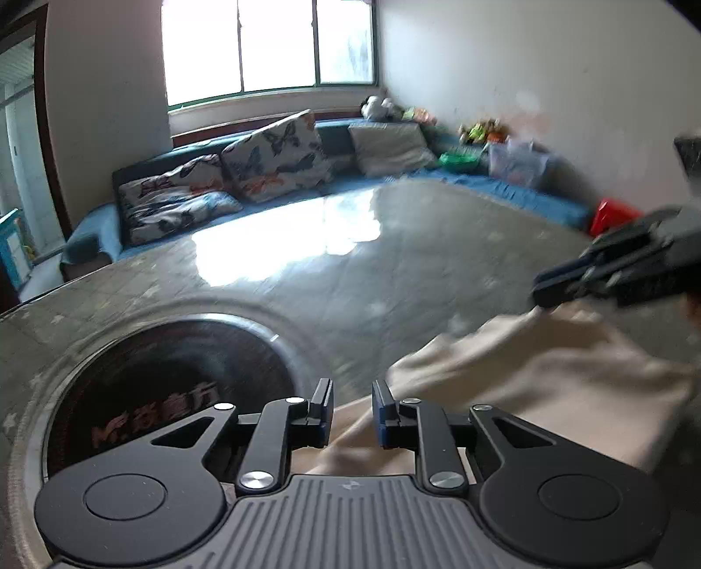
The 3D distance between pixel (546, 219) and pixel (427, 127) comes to 2.210 m.
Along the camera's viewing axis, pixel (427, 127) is 2.256 m out.
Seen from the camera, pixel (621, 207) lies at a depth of 1.168 m.
